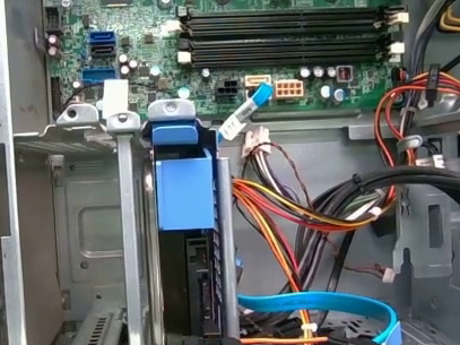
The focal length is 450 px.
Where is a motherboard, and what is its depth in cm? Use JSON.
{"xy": [200, 3], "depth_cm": 30.2}
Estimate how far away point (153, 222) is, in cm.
17.2
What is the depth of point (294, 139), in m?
0.318
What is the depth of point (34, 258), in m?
0.252
